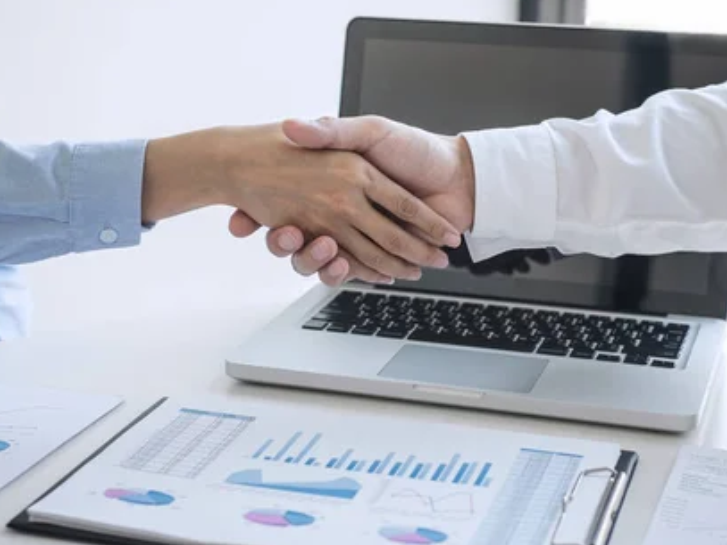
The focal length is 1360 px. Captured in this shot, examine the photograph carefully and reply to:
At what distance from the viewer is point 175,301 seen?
2463 mm

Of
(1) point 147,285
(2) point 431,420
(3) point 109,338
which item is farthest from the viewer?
(1) point 147,285

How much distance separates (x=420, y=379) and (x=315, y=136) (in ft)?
0.96

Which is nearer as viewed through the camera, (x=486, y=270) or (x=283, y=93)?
(x=486, y=270)

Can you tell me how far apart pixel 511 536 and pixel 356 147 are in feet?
1.82

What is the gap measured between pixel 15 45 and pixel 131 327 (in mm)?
885

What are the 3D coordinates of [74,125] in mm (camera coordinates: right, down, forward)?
(-469, -237, 2199)

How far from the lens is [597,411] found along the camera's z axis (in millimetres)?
1089

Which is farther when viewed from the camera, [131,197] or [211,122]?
[211,122]

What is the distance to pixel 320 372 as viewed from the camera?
116cm

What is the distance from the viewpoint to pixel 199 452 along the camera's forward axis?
3.32ft

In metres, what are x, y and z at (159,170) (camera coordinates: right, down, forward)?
(-0.19, -0.10, 1.29)

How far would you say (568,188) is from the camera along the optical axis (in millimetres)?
1236

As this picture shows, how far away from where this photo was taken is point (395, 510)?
0.91 metres

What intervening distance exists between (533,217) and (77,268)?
47.5 inches

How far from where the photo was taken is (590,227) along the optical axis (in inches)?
48.7

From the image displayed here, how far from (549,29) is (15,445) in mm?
686

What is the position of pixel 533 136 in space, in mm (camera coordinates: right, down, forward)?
(156, -124, 1251)

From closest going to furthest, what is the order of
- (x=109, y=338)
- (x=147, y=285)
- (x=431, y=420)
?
(x=431, y=420)
(x=109, y=338)
(x=147, y=285)

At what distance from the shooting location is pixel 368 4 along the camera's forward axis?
272cm

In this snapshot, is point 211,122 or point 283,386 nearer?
point 283,386

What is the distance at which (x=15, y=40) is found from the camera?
2.08 m

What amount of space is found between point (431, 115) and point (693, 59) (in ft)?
0.88
